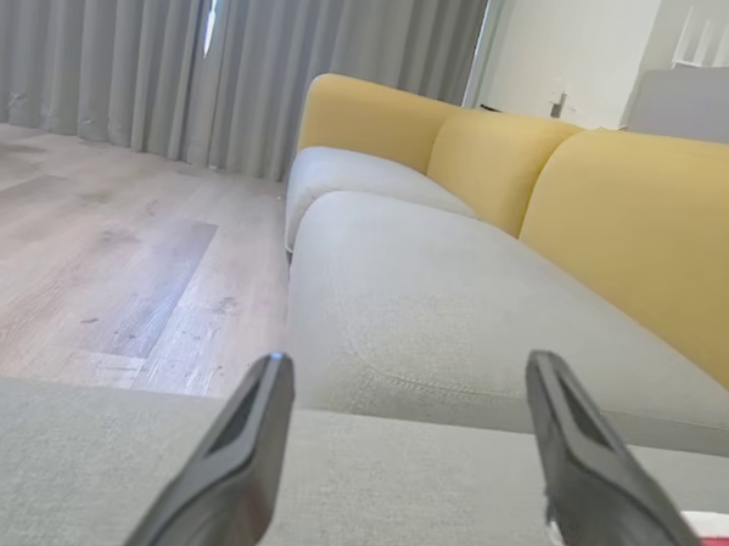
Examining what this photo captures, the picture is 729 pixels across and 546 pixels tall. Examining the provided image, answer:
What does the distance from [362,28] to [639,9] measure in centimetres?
190.8

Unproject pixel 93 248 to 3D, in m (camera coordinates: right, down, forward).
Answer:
(-0.778, -0.067, 1.774)

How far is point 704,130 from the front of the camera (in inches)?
58.45

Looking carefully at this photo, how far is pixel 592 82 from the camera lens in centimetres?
208.2

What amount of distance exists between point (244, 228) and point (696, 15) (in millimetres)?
1705

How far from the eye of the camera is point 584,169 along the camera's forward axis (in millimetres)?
1414

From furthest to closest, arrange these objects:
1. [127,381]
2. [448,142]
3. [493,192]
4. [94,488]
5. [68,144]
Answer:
[68,144]
[448,142]
[493,192]
[127,381]
[94,488]

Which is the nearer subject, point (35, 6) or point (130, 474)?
point (130, 474)

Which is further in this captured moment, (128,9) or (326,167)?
(128,9)

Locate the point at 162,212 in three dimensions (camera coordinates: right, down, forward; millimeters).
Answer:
(-763, -227, 2342)

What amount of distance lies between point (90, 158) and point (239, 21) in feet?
3.650

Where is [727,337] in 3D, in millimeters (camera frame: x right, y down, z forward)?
(540, 95, 844)

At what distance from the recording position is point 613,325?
872 millimetres

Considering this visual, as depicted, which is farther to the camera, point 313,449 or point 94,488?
point 313,449

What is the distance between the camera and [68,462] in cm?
30.4

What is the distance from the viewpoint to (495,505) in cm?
33.3

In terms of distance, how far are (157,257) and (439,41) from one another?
2398 millimetres

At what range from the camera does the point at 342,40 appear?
3.489 metres

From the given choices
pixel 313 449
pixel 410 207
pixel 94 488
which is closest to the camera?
pixel 94 488

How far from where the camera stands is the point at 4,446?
308mm

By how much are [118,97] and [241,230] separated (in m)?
1.592

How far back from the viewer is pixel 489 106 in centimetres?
313.3

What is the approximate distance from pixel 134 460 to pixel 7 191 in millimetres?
2161
